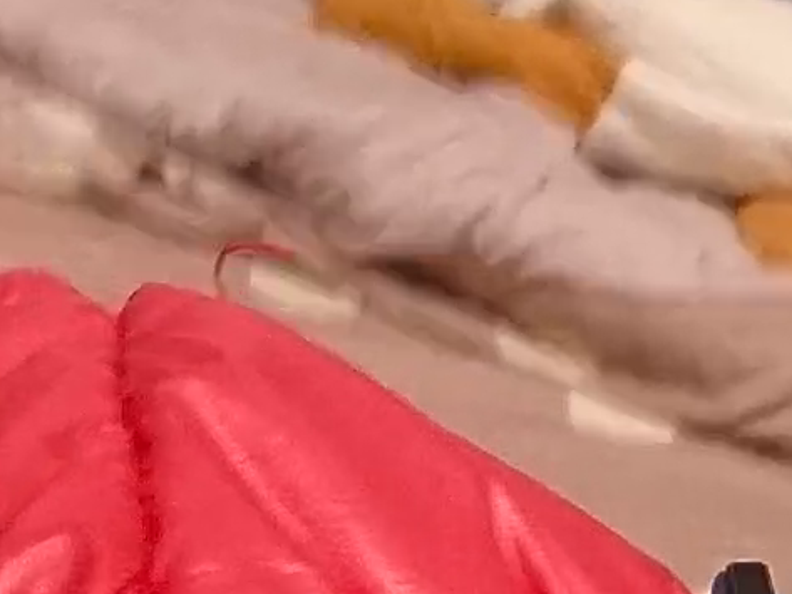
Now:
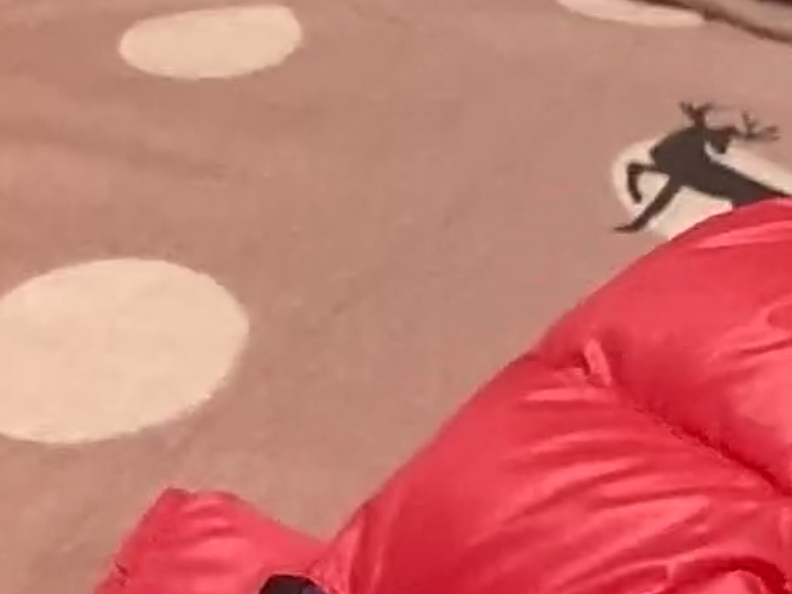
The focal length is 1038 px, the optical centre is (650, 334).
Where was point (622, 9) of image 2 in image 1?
[297, 295]
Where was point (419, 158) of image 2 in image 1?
hidden
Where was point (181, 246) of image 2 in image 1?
out of view
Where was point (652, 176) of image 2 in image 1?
hidden
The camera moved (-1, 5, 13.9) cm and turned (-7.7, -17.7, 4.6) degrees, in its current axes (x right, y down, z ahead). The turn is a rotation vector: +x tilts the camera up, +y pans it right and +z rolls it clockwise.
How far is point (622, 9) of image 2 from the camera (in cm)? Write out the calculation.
In image 1: (297, 295)
Lens distortion: too large to triangulate
Depth by eye ≈ 42.3 cm
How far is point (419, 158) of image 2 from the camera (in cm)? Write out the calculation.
In image 1: hidden, so can't triangulate
Depth by eye ≈ 29.0 cm
